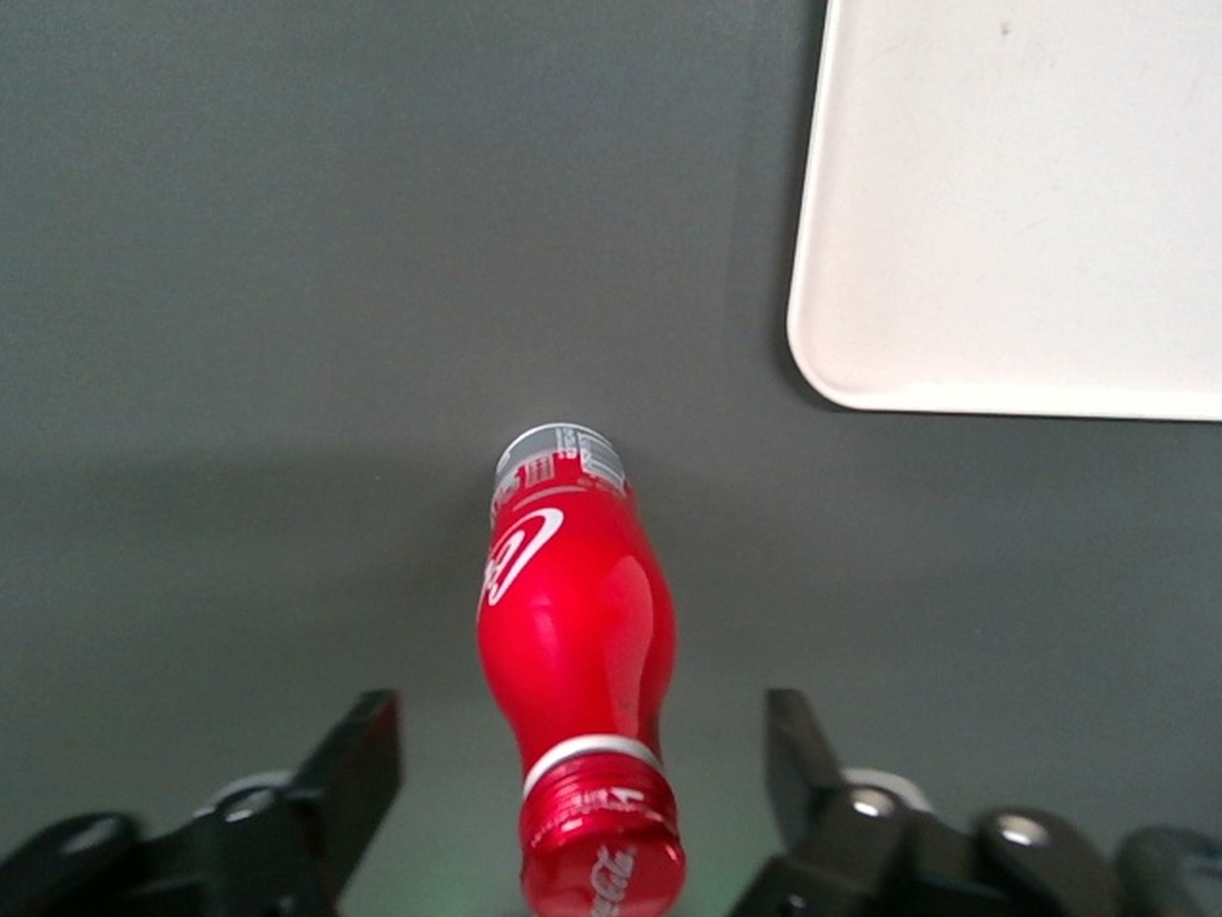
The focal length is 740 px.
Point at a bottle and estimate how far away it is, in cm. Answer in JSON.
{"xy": [575, 629], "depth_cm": 17.3}
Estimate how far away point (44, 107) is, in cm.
23.1
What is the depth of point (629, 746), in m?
0.15
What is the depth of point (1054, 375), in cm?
30.7
